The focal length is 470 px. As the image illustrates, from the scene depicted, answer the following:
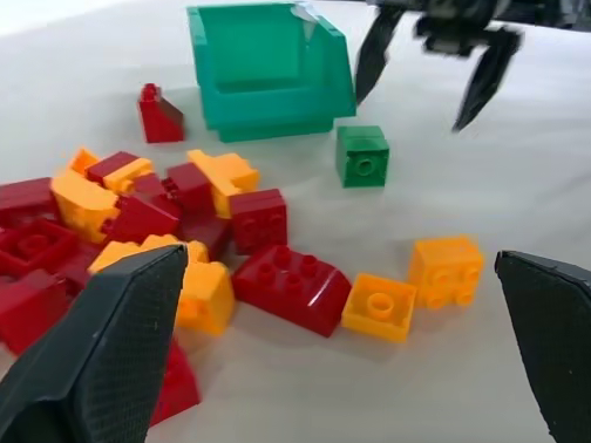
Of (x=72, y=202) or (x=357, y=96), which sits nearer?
(x=72, y=202)

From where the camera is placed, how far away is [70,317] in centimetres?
6.8

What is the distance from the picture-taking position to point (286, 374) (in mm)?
193

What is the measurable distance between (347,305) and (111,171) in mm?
173

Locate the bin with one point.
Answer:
[267,68]

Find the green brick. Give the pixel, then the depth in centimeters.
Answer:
(362, 155), 30.6 centimeters

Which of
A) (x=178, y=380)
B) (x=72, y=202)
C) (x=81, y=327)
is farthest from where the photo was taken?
(x=72, y=202)

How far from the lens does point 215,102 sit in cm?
35.2

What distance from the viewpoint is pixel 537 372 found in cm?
8.3

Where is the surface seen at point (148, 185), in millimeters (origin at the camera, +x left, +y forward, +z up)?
(86, 275, 21)

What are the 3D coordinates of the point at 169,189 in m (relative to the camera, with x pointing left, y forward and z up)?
(0.076, 0.284, 0.020)

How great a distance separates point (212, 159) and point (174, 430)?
17.5 centimetres

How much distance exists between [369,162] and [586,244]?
138 millimetres

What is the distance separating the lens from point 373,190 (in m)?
0.310

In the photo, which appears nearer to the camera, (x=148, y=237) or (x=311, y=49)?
(x=148, y=237)

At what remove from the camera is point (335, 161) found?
337 millimetres

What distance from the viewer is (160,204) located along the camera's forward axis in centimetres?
25.1

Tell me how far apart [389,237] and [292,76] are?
275 millimetres

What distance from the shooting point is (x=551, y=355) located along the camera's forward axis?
7.9cm
